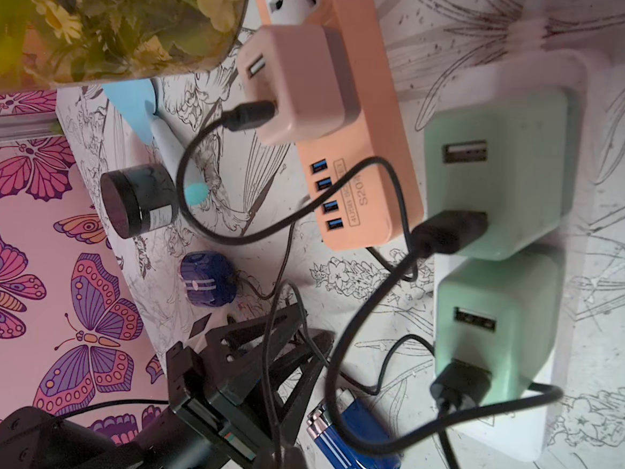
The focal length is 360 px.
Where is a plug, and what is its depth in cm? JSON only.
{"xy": [292, 59], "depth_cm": 14.4}
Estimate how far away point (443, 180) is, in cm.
10.6
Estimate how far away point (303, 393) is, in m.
0.258
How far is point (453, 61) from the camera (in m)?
0.163
